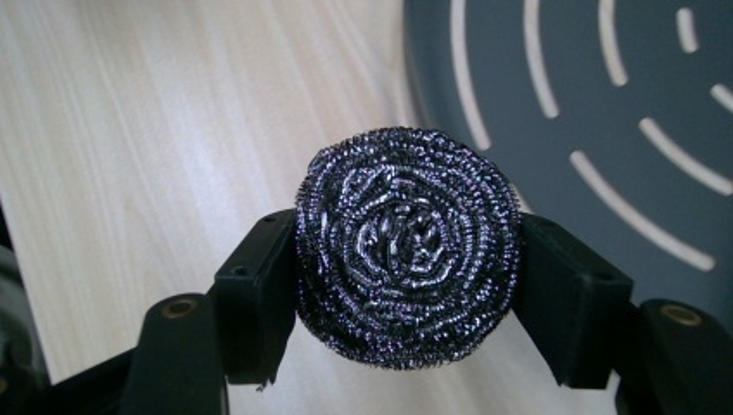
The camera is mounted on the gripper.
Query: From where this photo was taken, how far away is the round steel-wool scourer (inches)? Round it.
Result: 3 inches or so.
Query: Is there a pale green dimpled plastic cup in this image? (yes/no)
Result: no
